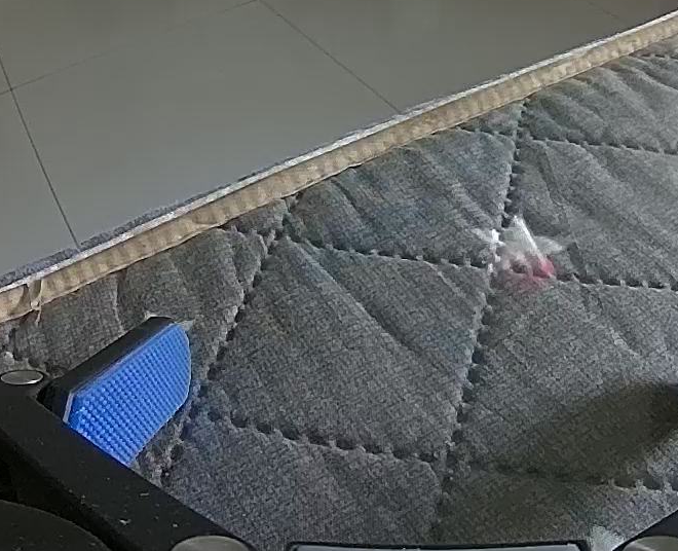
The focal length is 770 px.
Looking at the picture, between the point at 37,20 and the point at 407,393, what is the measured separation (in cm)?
174.7

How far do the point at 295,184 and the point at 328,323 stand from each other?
0.061m

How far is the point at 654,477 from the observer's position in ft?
0.546

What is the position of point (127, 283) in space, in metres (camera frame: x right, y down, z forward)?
(-0.062, 0.003, 0.224)

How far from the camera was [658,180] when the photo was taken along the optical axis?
238 mm

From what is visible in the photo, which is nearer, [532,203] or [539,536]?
[539,536]

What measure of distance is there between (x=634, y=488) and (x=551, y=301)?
6.0cm

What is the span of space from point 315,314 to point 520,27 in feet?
4.887

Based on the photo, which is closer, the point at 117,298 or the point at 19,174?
the point at 117,298

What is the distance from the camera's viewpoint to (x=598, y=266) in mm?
214

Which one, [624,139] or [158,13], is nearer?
[624,139]

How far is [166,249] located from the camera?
23.3 cm

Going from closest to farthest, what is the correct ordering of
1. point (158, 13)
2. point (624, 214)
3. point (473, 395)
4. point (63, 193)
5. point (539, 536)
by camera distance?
point (539, 536) < point (473, 395) < point (624, 214) < point (63, 193) < point (158, 13)

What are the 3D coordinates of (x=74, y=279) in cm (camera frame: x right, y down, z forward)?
(-8.0, 0.3, 22.6)

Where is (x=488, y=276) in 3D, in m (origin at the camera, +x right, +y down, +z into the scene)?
(0.042, 0.000, 0.215)

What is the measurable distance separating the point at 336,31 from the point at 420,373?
145.3cm

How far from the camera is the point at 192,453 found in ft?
0.599

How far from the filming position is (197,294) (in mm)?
218

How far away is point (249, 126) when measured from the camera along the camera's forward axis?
1.341 m

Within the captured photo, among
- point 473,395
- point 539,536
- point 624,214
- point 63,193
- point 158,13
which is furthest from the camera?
point 158,13

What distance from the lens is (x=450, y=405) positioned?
18.7cm

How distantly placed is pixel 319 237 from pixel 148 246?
0.174 ft

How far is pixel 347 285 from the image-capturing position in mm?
217
